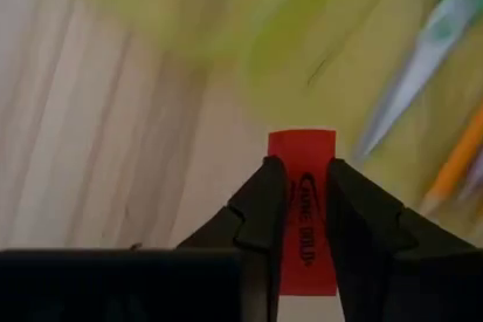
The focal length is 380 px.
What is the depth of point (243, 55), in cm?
19.9
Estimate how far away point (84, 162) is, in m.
0.196
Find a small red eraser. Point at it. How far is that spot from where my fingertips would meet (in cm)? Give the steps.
Where the fingertips would meet: pixel (308, 181), depth ≈ 11.0 cm
Small red eraser: pixel (303, 207), depth ≈ 10.5 cm
Ahead = object depth − fingertip depth = 10.5 − 11.0 = -0.5 cm
Right of the fingertips ≈ -0.2 cm
Down from the fingertips ≈ 0.7 cm
Distance = √(ahead² + right² + down²) = √((-0.5)² + (-0.2)² + 0.7²) = 0.9 cm
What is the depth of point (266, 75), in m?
0.196
